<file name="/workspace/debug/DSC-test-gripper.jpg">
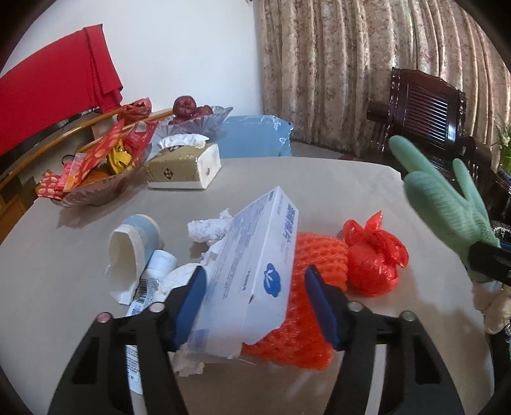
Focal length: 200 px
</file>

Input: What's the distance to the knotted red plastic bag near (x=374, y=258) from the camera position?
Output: 134 mm
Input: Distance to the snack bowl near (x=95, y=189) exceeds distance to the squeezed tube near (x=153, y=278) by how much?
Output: 94 mm
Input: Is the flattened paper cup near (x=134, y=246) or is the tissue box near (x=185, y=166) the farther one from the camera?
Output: the tissue box
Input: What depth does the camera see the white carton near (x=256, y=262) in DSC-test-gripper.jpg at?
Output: 98 mm
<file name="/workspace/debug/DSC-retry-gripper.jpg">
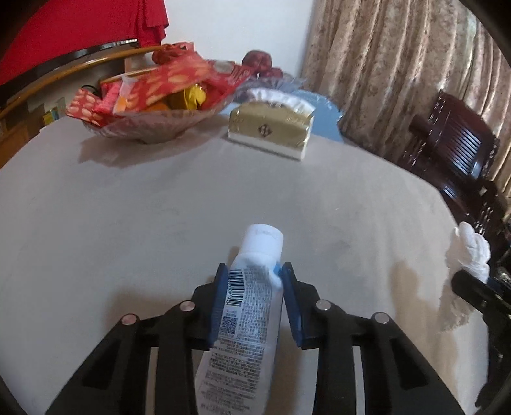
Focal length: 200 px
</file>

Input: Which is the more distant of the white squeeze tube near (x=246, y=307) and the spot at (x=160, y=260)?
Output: the spot at (x=160, y=260)
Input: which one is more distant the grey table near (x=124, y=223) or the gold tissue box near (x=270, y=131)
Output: the gold tissue box
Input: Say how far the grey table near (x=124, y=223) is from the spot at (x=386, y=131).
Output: 2055 mm
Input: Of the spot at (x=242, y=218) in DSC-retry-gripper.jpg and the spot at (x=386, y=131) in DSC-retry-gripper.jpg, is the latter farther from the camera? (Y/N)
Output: Y
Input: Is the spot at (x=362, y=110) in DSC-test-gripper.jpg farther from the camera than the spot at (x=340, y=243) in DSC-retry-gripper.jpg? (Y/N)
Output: Y
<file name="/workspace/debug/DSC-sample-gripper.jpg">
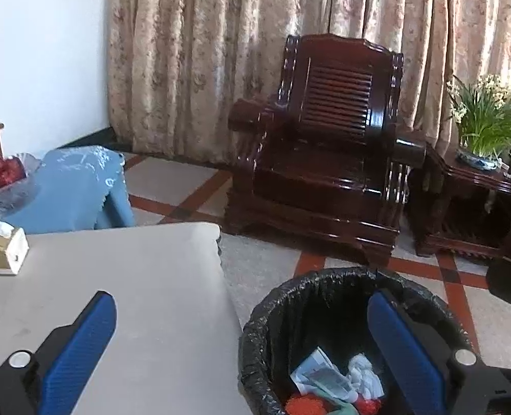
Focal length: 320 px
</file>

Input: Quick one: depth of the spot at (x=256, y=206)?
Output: 1403 mm
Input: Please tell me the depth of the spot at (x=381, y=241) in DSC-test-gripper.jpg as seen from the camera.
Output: 140 mm
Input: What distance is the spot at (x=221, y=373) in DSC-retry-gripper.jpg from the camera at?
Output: 72 mm
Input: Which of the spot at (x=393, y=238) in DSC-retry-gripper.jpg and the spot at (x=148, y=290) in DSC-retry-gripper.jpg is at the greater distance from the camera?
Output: the spot at (x=393, y=238) in DSC-retry-gripper.jpg
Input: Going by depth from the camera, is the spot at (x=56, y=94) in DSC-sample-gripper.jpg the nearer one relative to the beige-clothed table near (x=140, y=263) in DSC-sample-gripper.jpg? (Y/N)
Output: N
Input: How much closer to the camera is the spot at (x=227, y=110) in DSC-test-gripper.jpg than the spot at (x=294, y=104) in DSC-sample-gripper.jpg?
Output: 1208 mm
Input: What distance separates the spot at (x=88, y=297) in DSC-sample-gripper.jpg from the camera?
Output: 430 mm
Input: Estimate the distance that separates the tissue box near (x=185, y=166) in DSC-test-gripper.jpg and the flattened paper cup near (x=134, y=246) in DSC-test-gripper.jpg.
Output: 187 mm
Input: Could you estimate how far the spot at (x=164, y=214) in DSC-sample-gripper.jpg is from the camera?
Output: 1629 mm
